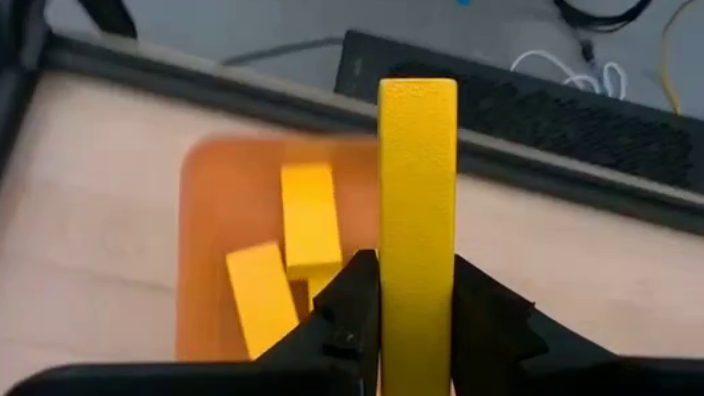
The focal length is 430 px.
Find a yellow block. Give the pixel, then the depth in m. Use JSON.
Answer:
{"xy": [419, 225], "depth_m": 0.084}

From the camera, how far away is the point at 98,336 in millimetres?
251

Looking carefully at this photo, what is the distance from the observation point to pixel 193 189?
0.271 meters

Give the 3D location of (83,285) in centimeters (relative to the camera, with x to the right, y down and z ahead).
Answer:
(-15.7, 5.1, 25.4)

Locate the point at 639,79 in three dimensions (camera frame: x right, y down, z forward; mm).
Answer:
(885, -366, 1284)

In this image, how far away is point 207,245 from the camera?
26.7 centimetres

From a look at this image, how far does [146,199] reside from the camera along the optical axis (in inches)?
10.49

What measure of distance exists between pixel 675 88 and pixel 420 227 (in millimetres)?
1603

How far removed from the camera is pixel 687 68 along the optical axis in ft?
4.302

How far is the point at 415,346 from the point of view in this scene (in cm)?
8.5

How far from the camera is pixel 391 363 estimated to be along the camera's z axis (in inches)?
3.35

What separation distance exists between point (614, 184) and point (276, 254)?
9.36 inches

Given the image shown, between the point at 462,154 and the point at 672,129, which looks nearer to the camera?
the point at 462,154

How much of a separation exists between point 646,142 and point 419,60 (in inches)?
14.66

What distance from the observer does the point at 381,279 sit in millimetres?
85

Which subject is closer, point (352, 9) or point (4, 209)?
point (4, 209)
